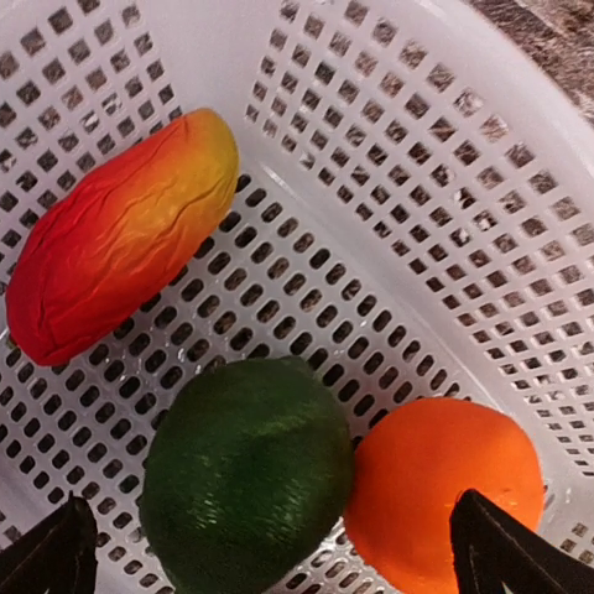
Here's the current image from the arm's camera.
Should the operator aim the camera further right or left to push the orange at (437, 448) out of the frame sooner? Left
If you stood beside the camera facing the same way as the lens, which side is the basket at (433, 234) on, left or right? Right
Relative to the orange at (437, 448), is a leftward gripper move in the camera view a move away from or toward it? Away from
